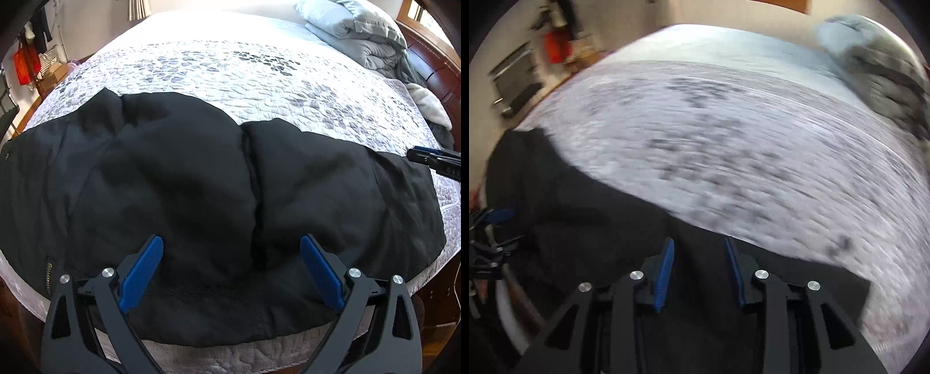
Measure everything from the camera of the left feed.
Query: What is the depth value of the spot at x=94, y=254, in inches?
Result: About 3.6 inches from the camera.
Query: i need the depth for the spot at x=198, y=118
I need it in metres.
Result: It's about 0.145 metres away.
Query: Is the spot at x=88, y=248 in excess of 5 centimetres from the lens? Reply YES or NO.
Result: YES
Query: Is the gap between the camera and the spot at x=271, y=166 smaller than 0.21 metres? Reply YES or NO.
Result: YES
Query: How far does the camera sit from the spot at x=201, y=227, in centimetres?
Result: Looks like 11.4 centimetres.
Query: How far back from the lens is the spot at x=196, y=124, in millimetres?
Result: The depth is 141 millimetres.
